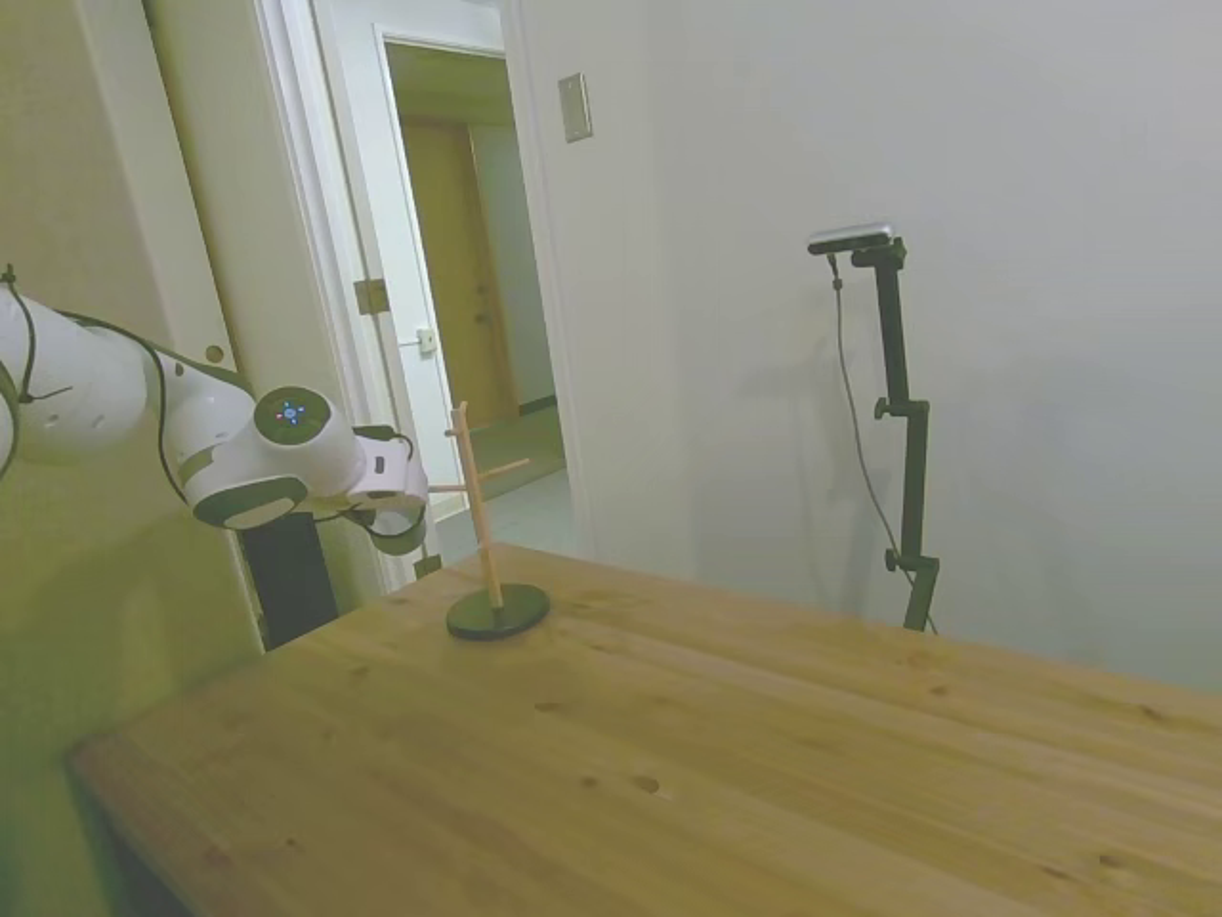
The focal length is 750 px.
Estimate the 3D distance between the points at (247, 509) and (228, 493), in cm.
2.4
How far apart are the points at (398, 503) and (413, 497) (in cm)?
4.4
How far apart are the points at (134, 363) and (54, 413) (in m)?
0.11
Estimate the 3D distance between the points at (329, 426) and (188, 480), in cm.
15.0
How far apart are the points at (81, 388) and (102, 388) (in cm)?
1.9
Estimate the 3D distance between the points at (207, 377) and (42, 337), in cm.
27.0
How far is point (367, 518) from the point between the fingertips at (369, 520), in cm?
4.6
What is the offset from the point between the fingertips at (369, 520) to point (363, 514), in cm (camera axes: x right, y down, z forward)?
1.1, -1.3, -5.9
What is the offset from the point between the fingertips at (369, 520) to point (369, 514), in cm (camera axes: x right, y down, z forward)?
1.9, -1.2, -5.8
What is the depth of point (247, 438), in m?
0.74
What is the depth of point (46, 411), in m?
0.52
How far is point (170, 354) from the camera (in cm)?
73.6
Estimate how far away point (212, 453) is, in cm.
75.4
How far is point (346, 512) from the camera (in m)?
0.99
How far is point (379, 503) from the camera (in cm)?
95.0
